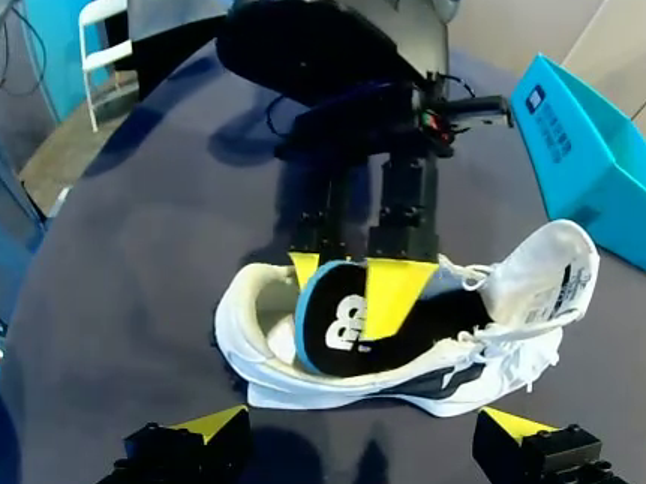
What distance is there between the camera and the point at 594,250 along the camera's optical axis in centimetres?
11.3

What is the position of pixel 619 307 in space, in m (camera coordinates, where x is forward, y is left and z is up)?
(0.306, -0.437, -0.075)

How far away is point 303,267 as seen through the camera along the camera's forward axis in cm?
16.8

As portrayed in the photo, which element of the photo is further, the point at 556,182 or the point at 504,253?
the point at 556,182

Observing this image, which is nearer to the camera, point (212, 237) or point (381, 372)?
point (381, 372)

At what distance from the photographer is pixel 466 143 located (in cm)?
42.8

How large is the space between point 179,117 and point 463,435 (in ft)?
1.664

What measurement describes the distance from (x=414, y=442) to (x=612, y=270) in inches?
16.81

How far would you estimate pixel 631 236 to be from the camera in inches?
12.44

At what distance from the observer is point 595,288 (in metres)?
0.317

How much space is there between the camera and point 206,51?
0.521 meters

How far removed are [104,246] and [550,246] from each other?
38.2 cm

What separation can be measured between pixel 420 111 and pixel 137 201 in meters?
0.311

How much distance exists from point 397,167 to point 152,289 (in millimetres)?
237

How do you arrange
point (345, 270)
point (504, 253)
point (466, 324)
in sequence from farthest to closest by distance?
point (504, 253) → point (466, 324) → point (345, 270)

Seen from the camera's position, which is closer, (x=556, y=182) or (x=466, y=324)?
(x=466, y=324)

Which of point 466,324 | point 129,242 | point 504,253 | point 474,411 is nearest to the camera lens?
point 466,324

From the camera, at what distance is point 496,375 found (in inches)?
7.55

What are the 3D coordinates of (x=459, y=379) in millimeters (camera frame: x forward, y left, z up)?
(184, -92, -92)

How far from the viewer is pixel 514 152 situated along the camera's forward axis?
1.460ft

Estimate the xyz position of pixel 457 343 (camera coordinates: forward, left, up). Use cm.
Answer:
(15.3, -7.3, -5.4)

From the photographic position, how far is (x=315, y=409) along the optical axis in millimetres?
218

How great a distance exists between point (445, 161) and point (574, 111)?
231 mm
